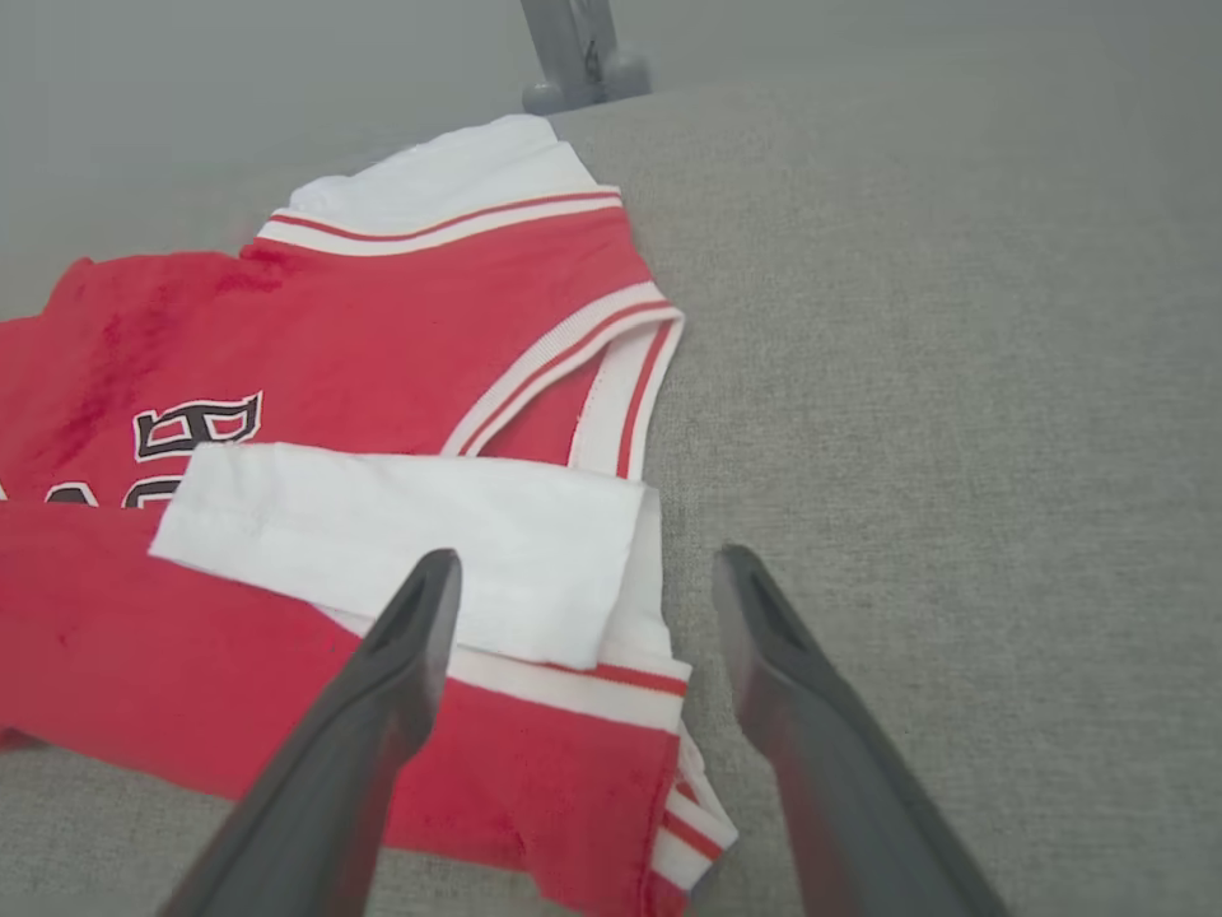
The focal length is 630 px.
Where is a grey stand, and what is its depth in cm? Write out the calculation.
Position in the image: (593, 71)
Opposite edges: (537, 57), (637, 55)
Span in the image = √((637 − 537)² + (57 − 55)²) = 100 px
Actual span ≈ 9.0 cm
Distance = focal length × actual span ÷ span in the image = 630 × 9.0 ÷ 100 = 56.7 cm
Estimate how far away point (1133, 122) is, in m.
0.219
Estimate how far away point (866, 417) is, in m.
0.179
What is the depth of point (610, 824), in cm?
13.2
